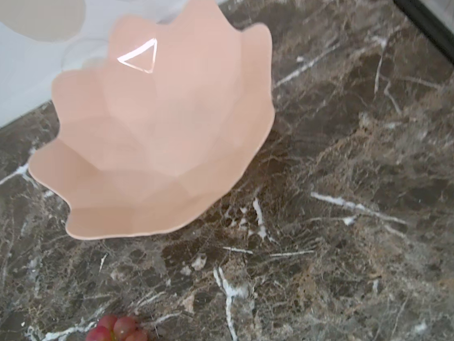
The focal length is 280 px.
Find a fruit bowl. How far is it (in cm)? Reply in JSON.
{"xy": [166, 115], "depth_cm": 33.1}
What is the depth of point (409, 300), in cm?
21.5
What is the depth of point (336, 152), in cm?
27.0
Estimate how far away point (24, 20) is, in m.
0.337
